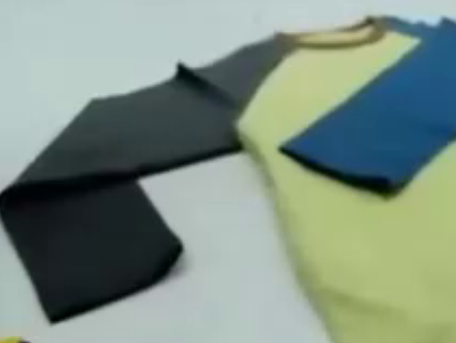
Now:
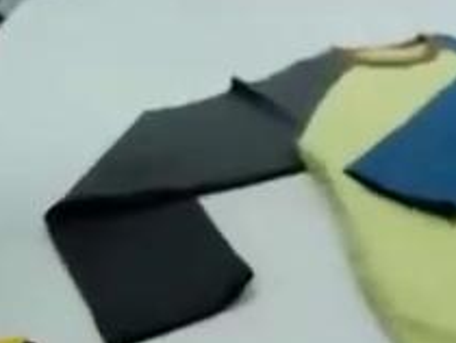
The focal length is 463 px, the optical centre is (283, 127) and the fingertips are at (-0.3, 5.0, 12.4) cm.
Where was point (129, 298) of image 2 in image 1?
[70, 275]
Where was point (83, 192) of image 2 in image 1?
[32, 176]
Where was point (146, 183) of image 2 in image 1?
[91, 167]
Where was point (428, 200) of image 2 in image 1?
[362, 176]
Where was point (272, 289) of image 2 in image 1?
[204, 264]
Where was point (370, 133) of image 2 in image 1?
[307, 113]
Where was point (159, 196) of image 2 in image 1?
[102, 179]
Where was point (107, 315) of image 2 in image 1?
[50, 292]
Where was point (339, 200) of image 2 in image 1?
[272, 178]
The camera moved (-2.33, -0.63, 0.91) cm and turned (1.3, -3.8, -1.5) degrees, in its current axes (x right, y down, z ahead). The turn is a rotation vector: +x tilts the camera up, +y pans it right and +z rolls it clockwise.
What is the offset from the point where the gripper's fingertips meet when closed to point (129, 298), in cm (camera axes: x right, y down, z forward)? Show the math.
Same point in image 1: (70, 275)
Lens distortion: too large to triangulate
Depth by eye ~ 22.4 cm
Right of the camera ~ -8.2 cm
Down from the camera ~ 9.1 cm
From the fingertips = (right, down, depth) - fingertips = (-8.2, 9.1, 22.4) - (-0.3, 5.0, 12.4) = (-7.9, 4.1, 10.0) cm
If I closed now, would that point be between the fingertips? no
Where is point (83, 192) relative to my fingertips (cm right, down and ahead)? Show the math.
Same point in image 1: (32, 176)
Lens distortion: too large to triangulate
Depth by eye ~ 29.2 cm
Right of the camera ~ -13.6 cm
Down from the camera ~ 4.4 cm
From the fingertips = (right, down, depth) - fingertips = (-13.6, 4.4, 29.2) - (-0.3, 5.0, 12.4) = (-13.3, -0.6, 16.8) cm
If I closed now, would that point be between the fingertips? no
